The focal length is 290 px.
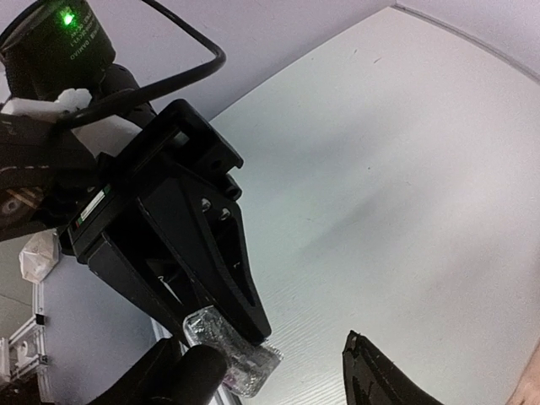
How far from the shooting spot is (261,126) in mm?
548

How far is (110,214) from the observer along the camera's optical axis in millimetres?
116

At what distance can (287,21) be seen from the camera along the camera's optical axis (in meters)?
0.55

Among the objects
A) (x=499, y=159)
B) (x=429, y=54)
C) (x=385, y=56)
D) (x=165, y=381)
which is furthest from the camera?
(x=385, y=56)

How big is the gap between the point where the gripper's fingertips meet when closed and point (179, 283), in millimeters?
56

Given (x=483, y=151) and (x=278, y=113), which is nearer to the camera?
(x=483, y=151)

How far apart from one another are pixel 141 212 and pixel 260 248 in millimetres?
319

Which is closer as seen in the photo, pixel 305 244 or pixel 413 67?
pixel 305 244

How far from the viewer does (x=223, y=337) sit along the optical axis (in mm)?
104

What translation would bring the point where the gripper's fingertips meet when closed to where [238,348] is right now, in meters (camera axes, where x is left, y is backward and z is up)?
(0.012, -0.011, -0.006)

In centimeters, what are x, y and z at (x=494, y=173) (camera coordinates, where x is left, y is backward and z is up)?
(-32.2, -31.7, 4.2)

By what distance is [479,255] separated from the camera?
28.7 centimetres

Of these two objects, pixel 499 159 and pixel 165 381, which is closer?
pixel 165 381

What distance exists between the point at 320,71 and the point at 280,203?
31.0 cm

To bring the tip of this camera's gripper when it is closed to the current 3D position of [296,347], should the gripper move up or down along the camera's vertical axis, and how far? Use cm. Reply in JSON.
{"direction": "down", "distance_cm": 13.2}

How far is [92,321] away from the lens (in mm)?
508

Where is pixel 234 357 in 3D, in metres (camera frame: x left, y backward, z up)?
(0.011, -0.101, -0.059)

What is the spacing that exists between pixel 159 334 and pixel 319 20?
719 millimetres

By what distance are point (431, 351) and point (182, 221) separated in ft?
1.04

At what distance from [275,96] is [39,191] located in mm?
560

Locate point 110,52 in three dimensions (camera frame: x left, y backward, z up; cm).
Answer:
(8.9, -13.6, 8.7)

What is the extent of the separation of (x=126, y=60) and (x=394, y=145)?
0.51m

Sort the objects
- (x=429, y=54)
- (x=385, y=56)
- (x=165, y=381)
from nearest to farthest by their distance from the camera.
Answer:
1. (x=165, y=381)
2. (x=429, y=54)
3. (x=385, y=56)

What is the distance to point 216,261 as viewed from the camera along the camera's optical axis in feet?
0.37

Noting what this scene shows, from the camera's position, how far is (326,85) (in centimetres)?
52.8

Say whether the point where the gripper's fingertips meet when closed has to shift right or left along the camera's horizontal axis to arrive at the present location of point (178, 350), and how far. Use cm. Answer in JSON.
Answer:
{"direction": "left", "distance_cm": 3.0}

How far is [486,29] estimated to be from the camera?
40.0cm
